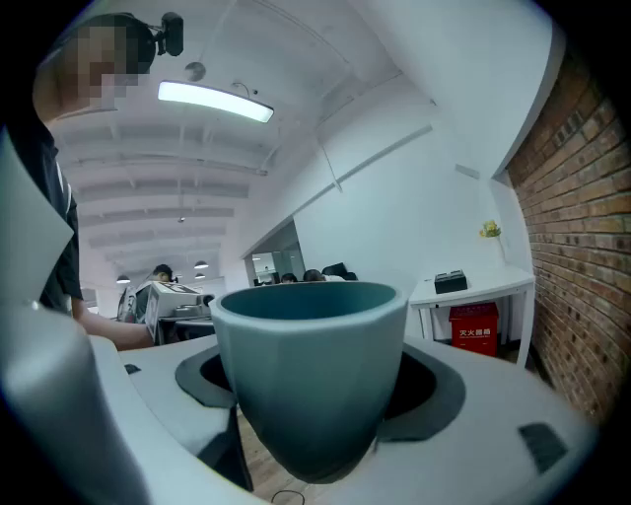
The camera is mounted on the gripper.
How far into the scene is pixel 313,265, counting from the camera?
2.31 m
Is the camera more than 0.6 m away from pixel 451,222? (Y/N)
Y
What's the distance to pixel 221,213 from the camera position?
4.26 m
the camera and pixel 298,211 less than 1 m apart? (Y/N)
N
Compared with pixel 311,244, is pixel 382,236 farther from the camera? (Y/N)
N
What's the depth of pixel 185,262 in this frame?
4.78 m
